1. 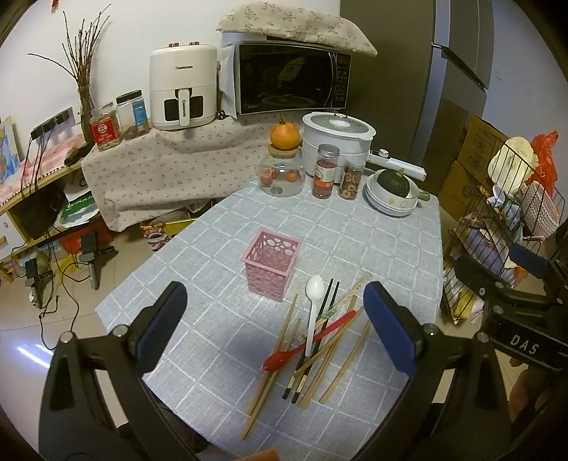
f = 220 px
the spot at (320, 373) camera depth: 28.0 cm
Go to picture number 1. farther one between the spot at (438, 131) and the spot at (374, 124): the spot at (374, 124)
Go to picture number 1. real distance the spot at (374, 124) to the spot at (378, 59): 31.9 cm
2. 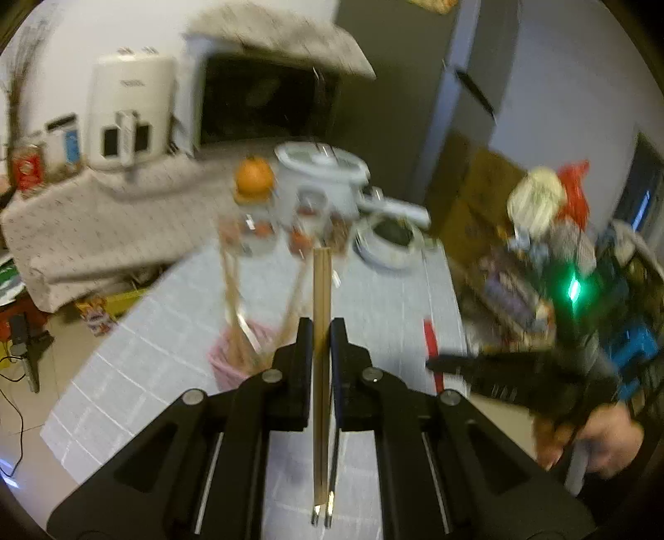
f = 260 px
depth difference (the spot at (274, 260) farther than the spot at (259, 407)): 47.8 cm
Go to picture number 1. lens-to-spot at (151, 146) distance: 59.5 cm
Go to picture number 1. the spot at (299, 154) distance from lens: 57.6 cm
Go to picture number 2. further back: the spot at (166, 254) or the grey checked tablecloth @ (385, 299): the spot at (166, 254)
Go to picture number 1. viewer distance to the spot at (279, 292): 35.8 cm
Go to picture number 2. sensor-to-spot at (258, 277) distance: 49.1 cm
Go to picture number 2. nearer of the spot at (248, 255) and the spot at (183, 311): the spot at (183, 311)
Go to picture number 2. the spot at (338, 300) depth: 48.8 cm
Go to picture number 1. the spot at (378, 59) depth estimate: 66.3 cm
